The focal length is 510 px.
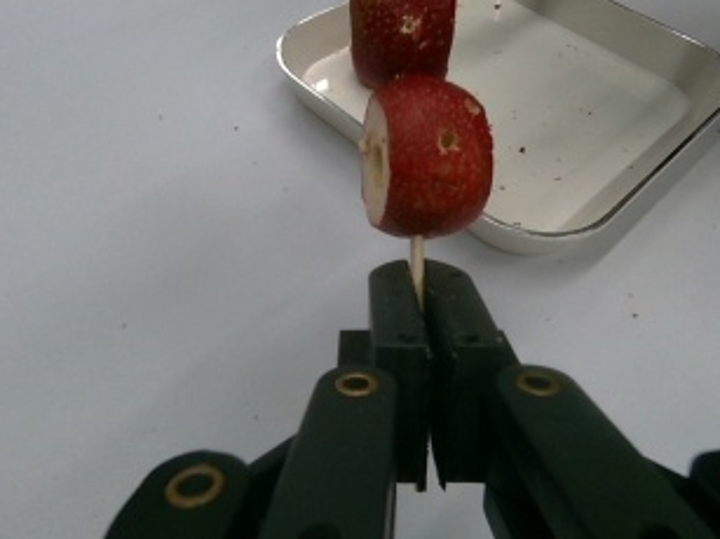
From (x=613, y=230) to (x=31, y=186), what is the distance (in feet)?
0.693

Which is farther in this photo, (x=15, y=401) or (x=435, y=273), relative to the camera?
(x=15, y=401)

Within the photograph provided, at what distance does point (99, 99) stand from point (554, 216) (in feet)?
0.621

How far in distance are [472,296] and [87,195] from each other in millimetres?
155

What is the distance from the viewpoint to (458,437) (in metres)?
0.075

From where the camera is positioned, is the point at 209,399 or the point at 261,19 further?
the point at 261,19

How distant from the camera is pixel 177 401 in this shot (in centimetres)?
14.2

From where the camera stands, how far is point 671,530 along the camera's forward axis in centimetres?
4.6

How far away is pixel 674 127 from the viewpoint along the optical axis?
0.211m

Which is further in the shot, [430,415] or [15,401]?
[15,401]

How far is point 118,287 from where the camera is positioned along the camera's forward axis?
16.2 cm

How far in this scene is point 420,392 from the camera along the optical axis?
77mm

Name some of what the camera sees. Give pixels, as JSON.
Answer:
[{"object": "thin wooden skewer", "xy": [418, 261]}]

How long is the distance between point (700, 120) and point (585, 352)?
12.7 cm

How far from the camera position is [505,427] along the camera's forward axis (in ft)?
0.214

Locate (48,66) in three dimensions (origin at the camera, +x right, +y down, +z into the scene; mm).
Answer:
(-139, -90, 226)

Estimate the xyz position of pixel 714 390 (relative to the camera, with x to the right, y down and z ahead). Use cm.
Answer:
(10.4, 3.6, 14.8)

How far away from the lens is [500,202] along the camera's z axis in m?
0.184
